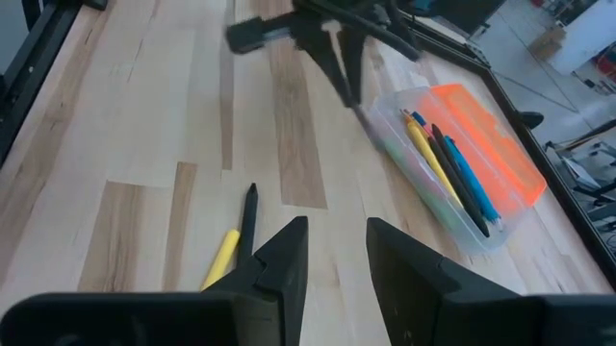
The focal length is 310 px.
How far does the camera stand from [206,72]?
314 millimetres

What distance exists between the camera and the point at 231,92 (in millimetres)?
316

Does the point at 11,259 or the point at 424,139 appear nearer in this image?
the point at 11,259

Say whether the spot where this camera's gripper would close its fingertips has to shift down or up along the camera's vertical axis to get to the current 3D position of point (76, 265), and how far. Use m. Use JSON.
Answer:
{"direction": "down", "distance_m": 0.034}

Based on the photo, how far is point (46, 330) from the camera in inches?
1.43

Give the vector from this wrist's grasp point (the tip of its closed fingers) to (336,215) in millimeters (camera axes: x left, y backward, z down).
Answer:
(-14, -184, 20)

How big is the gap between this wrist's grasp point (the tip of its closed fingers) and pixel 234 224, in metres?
0.149

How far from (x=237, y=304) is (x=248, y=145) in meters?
0.262

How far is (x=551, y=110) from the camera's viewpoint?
3.786 meters

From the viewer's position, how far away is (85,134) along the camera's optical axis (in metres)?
0.223

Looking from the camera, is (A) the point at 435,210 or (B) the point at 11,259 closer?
(B) the point at 11,259

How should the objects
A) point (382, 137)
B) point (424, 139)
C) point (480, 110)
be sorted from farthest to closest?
point (480, 110) → point (424, 139) → point (382, 137)

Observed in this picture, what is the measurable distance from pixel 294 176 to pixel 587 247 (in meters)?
0.528

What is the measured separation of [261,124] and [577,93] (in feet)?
19.285

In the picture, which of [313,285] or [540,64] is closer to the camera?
[313,285]

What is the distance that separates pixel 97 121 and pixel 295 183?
0.536ft

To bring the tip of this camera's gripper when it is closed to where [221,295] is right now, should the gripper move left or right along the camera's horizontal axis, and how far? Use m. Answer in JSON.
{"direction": "left", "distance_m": 0.021}

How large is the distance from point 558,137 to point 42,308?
440.8 centimetres

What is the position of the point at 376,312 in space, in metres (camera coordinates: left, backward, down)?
(-0.055, -0.257, 0.114)

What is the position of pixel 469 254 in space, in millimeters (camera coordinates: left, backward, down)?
(-181, -355, 90)

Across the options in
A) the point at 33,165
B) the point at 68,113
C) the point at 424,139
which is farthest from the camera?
the point at 424,139

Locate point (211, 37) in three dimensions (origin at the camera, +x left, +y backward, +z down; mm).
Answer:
(110, -348, -154)

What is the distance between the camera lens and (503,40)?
444.6 centimetres

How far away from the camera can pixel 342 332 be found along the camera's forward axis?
0.234 m

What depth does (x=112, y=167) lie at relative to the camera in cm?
22.0

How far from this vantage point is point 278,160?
29.6 centimetres

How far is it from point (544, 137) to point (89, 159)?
4.017 metres
